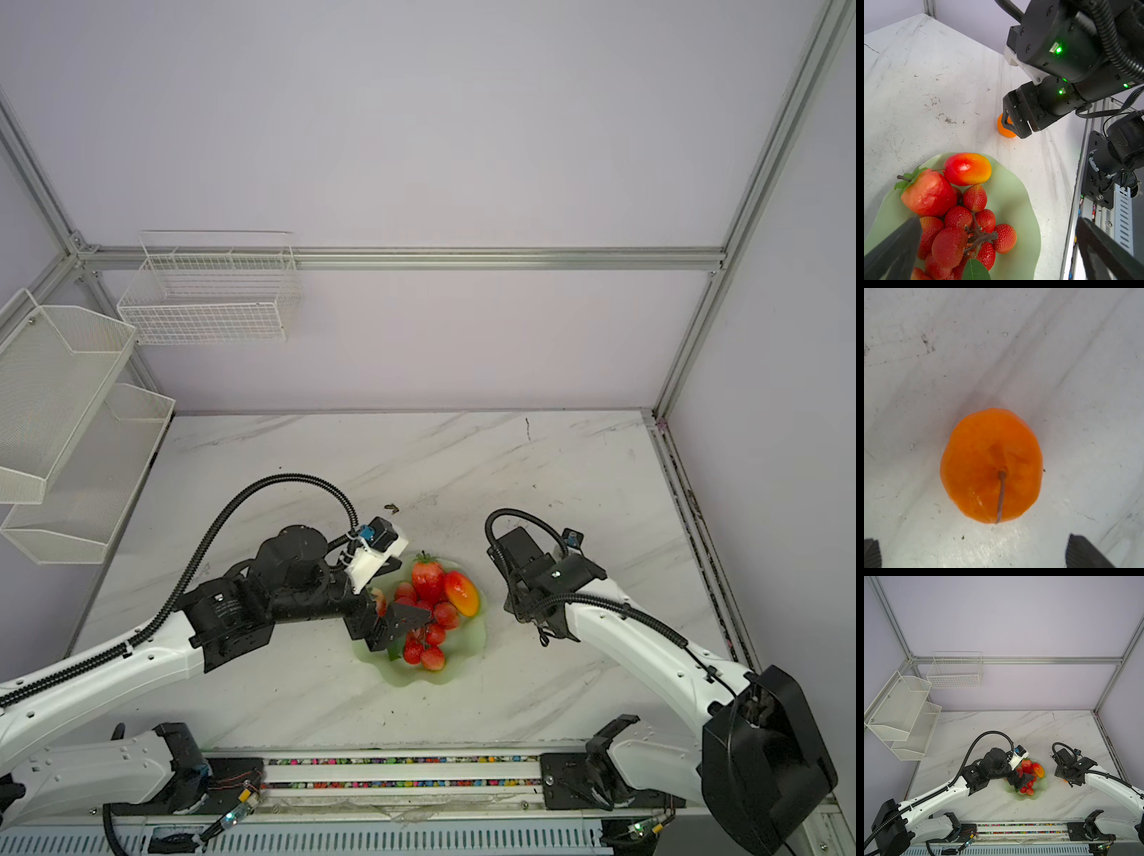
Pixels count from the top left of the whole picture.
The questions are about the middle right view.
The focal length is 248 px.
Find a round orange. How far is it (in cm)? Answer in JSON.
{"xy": [991, 464], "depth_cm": 12.8}
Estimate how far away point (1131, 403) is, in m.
0.173
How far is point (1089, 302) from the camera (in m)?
0.174
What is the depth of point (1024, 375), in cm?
17.2
